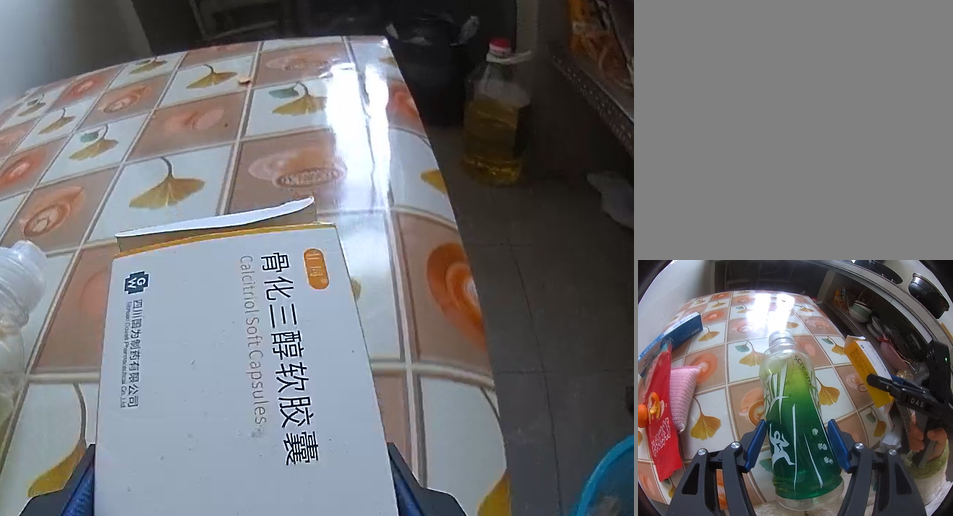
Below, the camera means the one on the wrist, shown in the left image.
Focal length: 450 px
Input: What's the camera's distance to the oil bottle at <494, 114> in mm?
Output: 896
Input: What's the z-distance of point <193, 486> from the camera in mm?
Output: 83
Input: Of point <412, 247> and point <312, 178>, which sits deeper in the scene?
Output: point <312, 178>
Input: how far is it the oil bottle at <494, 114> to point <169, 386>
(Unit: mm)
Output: 977
